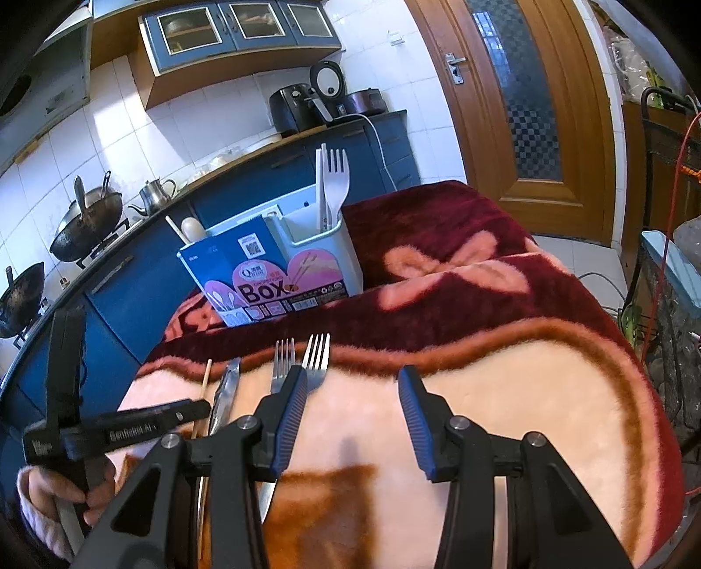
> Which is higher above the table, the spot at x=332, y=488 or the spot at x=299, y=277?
the spot at x=299, y=277
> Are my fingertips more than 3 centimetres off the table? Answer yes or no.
yes
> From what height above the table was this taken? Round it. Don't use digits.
fifteen centimetres
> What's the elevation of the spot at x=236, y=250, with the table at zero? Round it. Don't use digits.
nine centimetres
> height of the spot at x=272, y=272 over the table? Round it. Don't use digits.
five centimetres
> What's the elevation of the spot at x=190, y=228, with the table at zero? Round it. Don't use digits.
thirteen centimetres
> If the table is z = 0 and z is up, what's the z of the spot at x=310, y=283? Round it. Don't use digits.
three centimetres
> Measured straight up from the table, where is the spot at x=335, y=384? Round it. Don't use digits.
zero centimetres
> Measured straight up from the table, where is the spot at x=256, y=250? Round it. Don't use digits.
eight centimetres
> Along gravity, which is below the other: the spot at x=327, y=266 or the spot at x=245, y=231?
the spot at x=327, y=266
